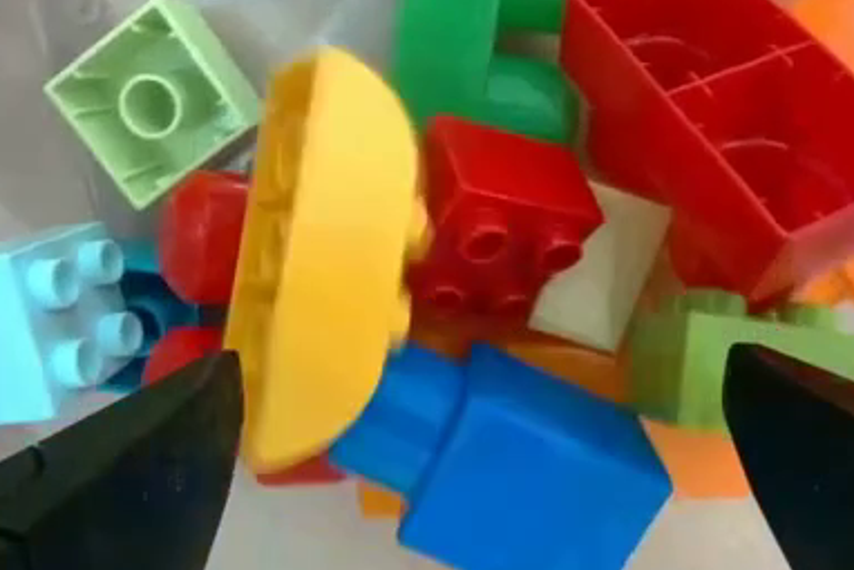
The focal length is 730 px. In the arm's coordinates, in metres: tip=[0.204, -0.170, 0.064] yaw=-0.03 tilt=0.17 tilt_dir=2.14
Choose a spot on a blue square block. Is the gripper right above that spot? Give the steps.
Blue square block: pixel (542, 492)
Where the gripper would land: (501, 342)
Gap right in the image: about 0.008 m
Gap up in the image: about -0.022 m
Image right, in the arm's axes = (cos(yaw), sin(yaw)) = (cos(-0.03), sin(-0.03)) = (1.000, -0.030)
Image up, in the arm's axes = (-sin(yaw), cos(yaw)) = (0.030, 1.000)
Move = gap right * image right + gap up * image up = 0.008 * (1.000, -0.030) + (-0.022) * (0.030, 1.000) = (0.007, -0.022) m
Goal = tip + move = (0.204, -0.170) + (0.007, -0.022) = (0.211, -0.192) m
Distance to move = sqrt(0.007^2 + (-0.022)^2) = 0.023 m
Lined up (within 0.02 m)? 0.023 >= 0.02, so no
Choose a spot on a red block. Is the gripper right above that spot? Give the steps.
Red block: pixel (741, 133)
Where the gripper would land: (501, 342)
Gap right in the image: about 0.040 m
Gap up in the image: about 0.037 m
Image right, in the arm's axes = (cos(yaw), sin(yaw)) = (cos(-0.03), sin(-0.03)) = (1.000, -0.030)
Image up, in the arm's axes = (-sin(yaw), cos(yaw)) = (0.030, 1.000)
Move = gap right * image right + gap up * image up = 0.040 * (1.000, -0.030) + 0.037 * (0.030, 1.000) = (0.041, 0.036) m
Goal = tip + move = (0.204, -0.170) + (0.041, 0.036) = (0.245, -0.134) m
Distance to move = sqrt(0.041^2 + 0.036^2) = 0.055 m
Lined up (within 0.02 m)? 0.055 >= 0.02, so no
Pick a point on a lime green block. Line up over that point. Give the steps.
Lime green block: pixel (155, 99)
Where the gripper would land: (501, 342)
Gap right in the image: about -0.073 m
Gap up in the image: about 0.043 m
Image right, in the arm's axes = (cos(yaw), sin(yaw)) = (cos(-0.03), sin(-0.03)) = (1.000, -0.030)
Image up, in the arm's axes = (-sin(yaw), cos(yaw)) = (0.030, 1.000)
Move = gap right * image right + gap up * image up = -0.073 * (1.000, -0.030) + 0.043 * (0.030, 1.000) = (-0.072, 0.045) m
Goal = tip + move = (0.204, -0.170) + (-0.072, 0.045) = (0.132, -0.125) m
Distance to move = sqrt((-0.072)^2 + 0.045^2) = 0.085 m
Lined up before the move (within 0.02 m)? 0.085 >= 0.02, so no
